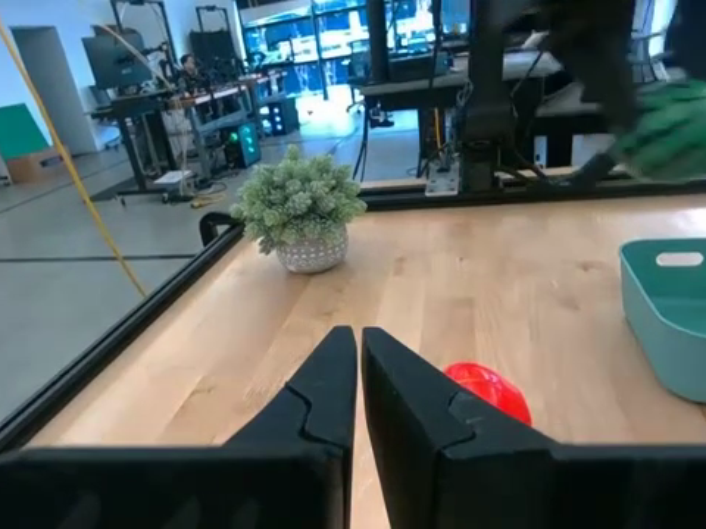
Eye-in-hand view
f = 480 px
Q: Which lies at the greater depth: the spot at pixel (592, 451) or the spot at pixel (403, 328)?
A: the spot at pixel (403, 328)
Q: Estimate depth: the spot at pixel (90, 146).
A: ~547.4 cm
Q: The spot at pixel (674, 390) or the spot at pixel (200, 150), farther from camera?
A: the spot at pixel (200, 150)
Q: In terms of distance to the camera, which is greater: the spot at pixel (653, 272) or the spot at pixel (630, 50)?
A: the spot at pixel (653, 272)
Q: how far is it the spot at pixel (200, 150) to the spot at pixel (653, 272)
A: ~457.7 cm
